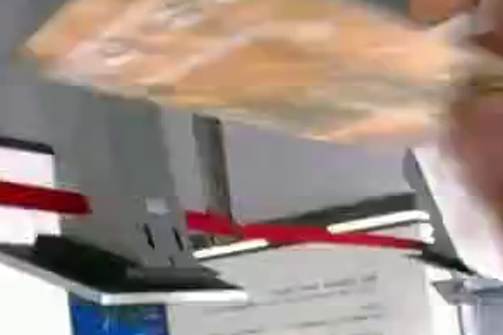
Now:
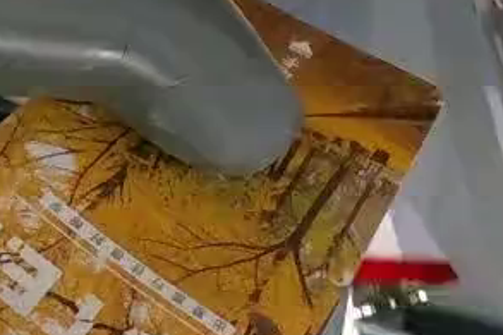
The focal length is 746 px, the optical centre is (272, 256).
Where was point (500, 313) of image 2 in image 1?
[130, 251]
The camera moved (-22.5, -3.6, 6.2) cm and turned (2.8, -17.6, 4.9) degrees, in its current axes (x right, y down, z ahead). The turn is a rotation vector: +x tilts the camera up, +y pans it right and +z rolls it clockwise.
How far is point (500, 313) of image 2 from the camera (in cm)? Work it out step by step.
Same point in image 1: (130, 251)
Lens distortion: small
With the camera's turn undone = (130, 251) rotated by (-2.8, 17.6, -4.9) degrees = (363, 290)
Disparity in x = 363 - 500 = -137 px
Pixels from centre = 363 - 272 = 91 px
Depth = (focal length * move right - pixels from centre * move ahead) / disparity = (746 * (-22.5) - 91 * 6.2) / (-137) = (-16785 - 564.2) / (-137) = -17349.2 / (-137) = 126.6 cm
